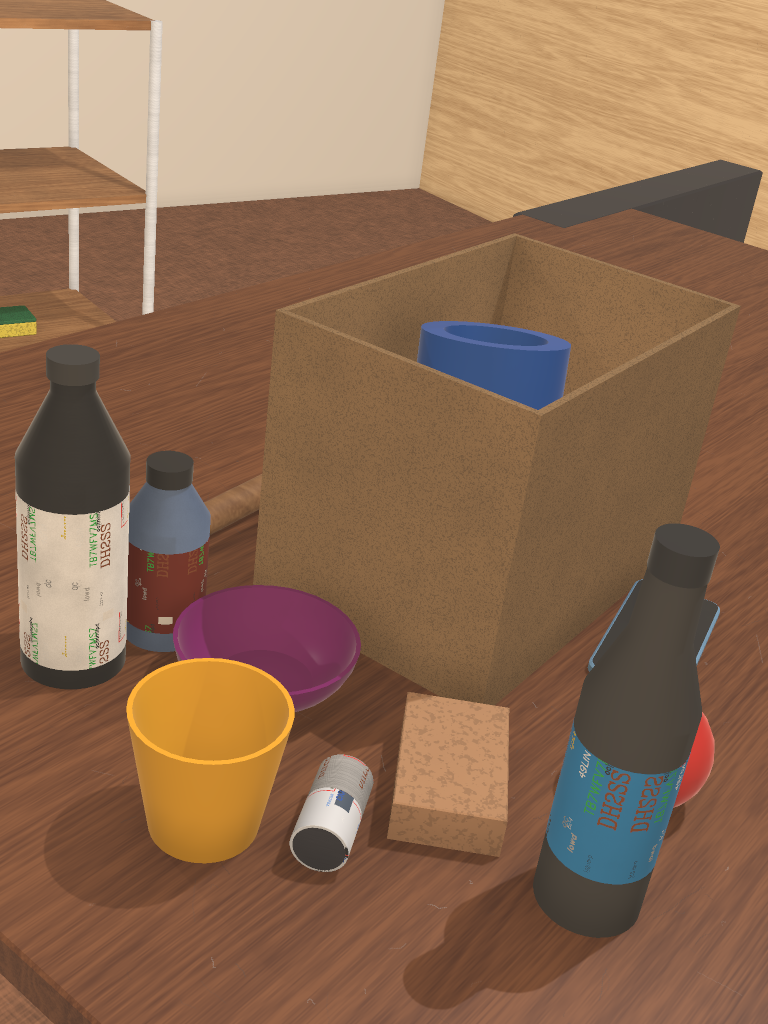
(1) Who's closer to the camera, the battery at (332, 813) or the bottle at (165, 550)? Tell me briefly.
Solution: The battery is the nearer one.
(2) What's the z-distance of the cup at (210, 729) from the camera? Tell me briefly.
Solution: It's 70.3 cm away.
(3) What depth would a depth sensor at the camera report for the spot at (253, 533)? Tell me briefly.
Solution: Estimated at 97.3 cm.
(4) What's the camera's distance to the spot at (399, 106)? Tell me briefly.
Solution: Maybe 499.7 cm.
(5) Find the distance between the spot at (268, 227) and the camera. Tell me briefly.
Solution: Depth: 450.8 cm.
